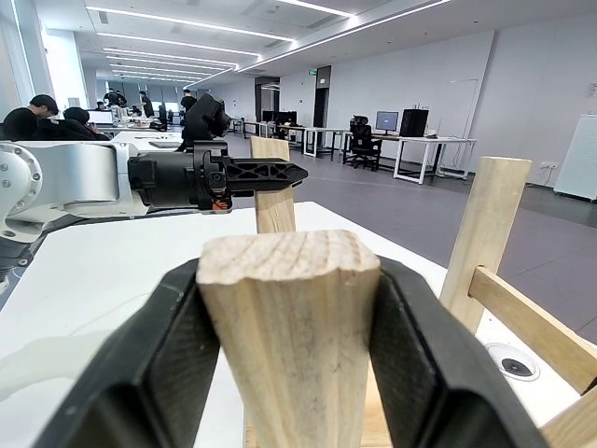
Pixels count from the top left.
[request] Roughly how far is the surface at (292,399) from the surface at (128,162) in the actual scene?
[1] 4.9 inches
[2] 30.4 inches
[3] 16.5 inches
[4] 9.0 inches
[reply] 4
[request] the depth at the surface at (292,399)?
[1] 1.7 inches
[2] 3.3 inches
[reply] 2
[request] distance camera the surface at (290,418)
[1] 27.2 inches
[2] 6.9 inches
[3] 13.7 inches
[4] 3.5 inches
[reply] 4
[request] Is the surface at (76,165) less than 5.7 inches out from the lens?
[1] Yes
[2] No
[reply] 2
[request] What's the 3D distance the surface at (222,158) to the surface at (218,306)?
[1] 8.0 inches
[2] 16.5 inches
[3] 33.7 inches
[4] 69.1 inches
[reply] 1
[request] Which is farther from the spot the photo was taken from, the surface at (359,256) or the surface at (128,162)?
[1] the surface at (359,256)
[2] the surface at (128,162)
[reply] 2
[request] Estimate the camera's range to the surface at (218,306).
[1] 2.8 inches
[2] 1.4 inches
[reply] 1
